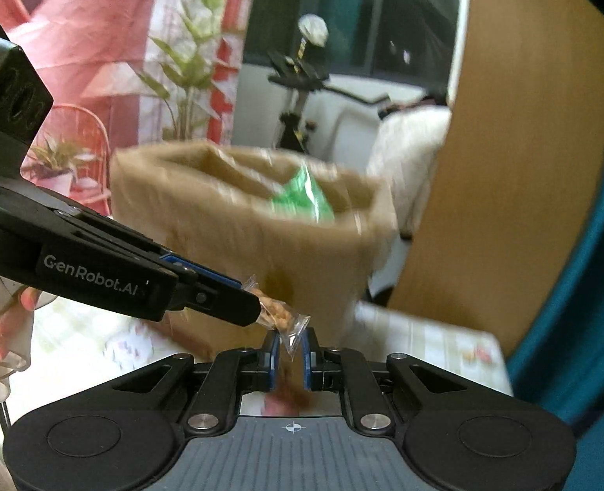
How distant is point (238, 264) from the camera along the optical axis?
0.247 meters

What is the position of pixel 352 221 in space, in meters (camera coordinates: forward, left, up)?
(0.203, -0.035, 0.017)

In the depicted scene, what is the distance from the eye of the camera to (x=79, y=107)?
2.290ft

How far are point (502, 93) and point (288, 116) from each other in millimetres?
1042

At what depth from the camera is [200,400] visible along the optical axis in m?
0.062

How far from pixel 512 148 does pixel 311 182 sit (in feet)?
1.323

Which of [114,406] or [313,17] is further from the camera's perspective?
[313,17]

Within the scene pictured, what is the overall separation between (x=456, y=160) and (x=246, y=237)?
472mm

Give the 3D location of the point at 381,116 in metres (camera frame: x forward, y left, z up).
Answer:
(0.973, -0.289, 0.471)

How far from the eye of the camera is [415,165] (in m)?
0.706

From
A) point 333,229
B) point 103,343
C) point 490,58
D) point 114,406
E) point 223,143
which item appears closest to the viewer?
point 114,406

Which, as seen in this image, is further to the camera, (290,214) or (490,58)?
(490,58)

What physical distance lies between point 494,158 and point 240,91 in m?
1.392

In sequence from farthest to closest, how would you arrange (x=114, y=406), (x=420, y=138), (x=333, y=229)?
(x=420, y=138) → (x=333, y=229) → (x=114, y=406)

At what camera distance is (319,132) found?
4.910 feet

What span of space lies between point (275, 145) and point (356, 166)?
41.7 cm

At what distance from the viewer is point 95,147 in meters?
0.814

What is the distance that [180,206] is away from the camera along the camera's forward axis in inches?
9.69

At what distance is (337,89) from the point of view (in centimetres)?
130.6

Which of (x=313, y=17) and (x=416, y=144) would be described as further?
(x=313, y=17)

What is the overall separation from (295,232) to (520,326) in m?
0.524

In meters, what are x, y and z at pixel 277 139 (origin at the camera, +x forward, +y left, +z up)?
(1.398, 0.118, 0.528)

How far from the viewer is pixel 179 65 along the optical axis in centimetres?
87.9
